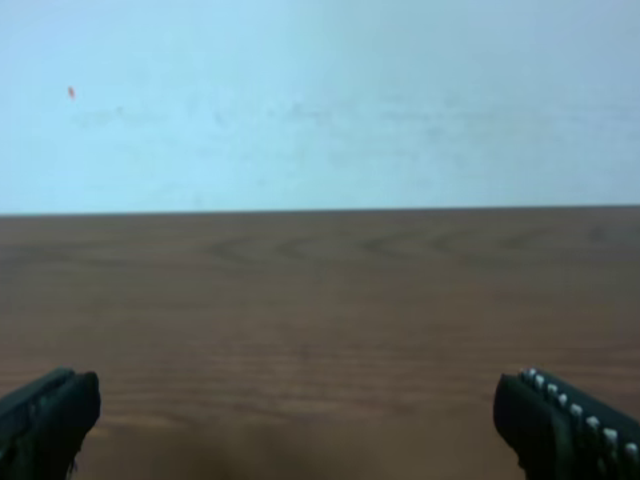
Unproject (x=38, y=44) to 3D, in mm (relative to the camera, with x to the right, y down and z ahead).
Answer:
(-323, -224, 477)

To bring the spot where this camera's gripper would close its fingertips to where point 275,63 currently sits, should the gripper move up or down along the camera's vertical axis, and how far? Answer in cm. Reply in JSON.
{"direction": "up", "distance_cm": 25.1}

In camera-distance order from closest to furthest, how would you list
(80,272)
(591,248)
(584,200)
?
(80,272) < (591,248) < (584,200)

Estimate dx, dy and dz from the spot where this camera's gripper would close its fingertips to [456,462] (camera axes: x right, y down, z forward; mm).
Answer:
(105, 129, 226)

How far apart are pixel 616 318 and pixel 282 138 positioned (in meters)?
0.44

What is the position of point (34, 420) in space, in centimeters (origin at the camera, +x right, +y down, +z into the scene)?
(-5.2, 3.3, 7.5)

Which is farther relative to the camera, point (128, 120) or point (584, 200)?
point (584, 200)

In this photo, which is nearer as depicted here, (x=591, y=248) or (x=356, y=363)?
(x=356, y=363)

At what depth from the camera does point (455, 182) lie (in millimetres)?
658

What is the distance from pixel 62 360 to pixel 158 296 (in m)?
0.11

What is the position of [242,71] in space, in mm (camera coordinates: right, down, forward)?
(-96, -207, 527)

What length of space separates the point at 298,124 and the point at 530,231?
360 millimetres

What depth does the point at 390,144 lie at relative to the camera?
609 mm

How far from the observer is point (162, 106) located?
53.2 centimetres

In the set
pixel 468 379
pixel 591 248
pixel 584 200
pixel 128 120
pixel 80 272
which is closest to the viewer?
pixel 468 379

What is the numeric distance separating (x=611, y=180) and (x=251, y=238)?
0.57 metres

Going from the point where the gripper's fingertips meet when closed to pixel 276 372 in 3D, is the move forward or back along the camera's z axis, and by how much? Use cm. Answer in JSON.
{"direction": "forward", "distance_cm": 28.3}

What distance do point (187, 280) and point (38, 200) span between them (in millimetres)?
273

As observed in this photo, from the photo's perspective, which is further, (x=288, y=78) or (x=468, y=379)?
(x=288, y=78)

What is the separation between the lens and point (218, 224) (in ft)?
1.93

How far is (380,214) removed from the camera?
25.38 inches

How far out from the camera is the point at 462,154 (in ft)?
2.08

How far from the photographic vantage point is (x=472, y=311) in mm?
470

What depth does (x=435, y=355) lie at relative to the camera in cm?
41.0

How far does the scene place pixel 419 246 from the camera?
1.884ft

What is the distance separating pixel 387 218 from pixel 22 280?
465 mm

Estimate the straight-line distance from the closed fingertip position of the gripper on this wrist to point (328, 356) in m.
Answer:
0.31
